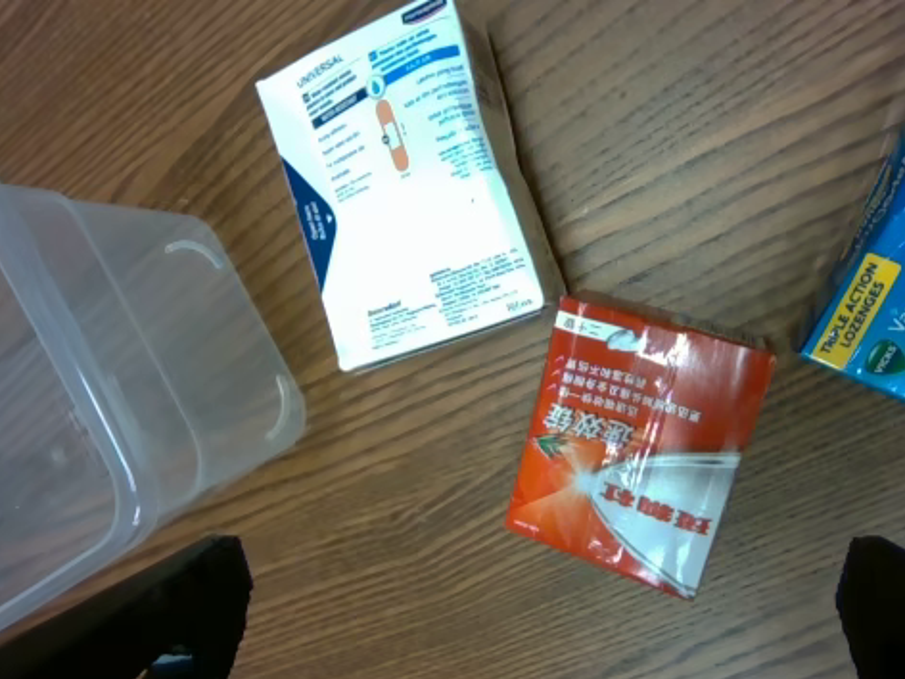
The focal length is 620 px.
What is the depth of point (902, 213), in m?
0.173
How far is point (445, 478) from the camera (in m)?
0.261
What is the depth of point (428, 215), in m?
0.206
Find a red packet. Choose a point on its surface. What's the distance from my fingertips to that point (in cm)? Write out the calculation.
Where the fingertips would meet: at (533, 571), depth ≈ 9.5 cm
Red packet: at (652, 386), depth ≈ 20.0 cm
Ahead = object depth − fingertip depth = 20.0 − 9.5 = 10.5 cm
Right of the fingertips ≈ 3.8 cm
Down from the fingertips ≈ -2.1 cm
Distance = √(ahead² + right² + down²) = √(10.5² + 3.8² + (-2.1)²) = 11.4 cm
